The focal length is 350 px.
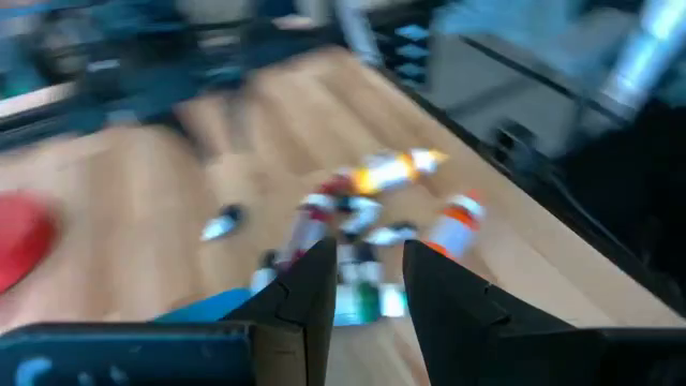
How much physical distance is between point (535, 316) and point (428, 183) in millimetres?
370

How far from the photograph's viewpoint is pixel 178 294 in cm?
35.5

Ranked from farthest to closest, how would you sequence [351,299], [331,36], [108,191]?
[331,36] > [108,191] > [351,299]

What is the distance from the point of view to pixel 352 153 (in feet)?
1.579

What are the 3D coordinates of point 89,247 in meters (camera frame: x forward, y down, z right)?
(0.410, 0.061, -0.305)

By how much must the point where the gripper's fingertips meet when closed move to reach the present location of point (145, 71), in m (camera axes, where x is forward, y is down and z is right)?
(0.108, -0.098, -0.137)

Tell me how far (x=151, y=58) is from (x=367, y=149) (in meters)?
0.306

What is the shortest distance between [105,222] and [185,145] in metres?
0.161

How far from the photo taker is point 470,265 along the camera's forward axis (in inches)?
13.63

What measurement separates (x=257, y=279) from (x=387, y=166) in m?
0.198

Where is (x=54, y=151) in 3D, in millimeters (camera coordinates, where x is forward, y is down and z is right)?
(559, -73, -474)

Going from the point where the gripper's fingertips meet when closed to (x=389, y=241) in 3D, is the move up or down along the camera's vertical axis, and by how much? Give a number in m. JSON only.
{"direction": "down", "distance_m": 0.029}

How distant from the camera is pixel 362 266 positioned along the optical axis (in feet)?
1.115

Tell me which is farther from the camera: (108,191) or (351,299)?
(108,191)

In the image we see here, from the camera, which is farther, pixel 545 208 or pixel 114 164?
pixel 114 164

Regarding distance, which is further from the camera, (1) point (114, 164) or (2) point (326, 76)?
(2) point (326, 76)

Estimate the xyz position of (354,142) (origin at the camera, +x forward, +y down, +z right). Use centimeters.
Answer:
(49.8, -7.8, 1.3)

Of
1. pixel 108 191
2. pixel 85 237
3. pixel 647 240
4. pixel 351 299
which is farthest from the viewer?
pixel 108 191

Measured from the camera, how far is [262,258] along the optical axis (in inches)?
14.73

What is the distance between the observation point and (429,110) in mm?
528

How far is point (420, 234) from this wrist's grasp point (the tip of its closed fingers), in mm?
277

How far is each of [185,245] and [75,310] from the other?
0.399 feet

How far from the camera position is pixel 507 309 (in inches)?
2.52

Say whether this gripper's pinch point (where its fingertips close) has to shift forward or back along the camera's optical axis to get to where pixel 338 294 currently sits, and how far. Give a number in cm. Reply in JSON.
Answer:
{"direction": "forward", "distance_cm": 20.2}

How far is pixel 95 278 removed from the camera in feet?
1.243

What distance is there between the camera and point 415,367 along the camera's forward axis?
0.289 metres
